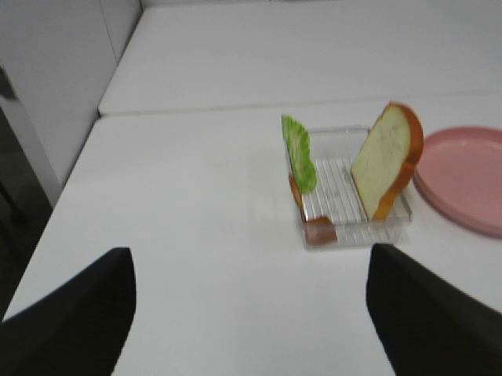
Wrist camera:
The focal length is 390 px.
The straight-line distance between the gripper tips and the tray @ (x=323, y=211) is 429 mm.
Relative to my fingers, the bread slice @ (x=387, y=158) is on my right.
